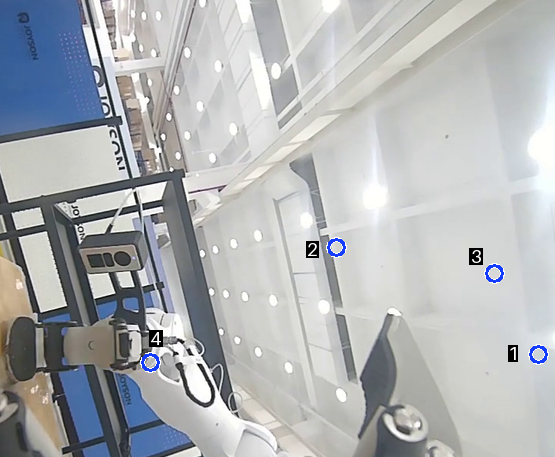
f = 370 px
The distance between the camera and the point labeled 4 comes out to 1.3 ft.
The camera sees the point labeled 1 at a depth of 13.3 ft.
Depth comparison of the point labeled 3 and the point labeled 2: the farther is the point labeled 2.
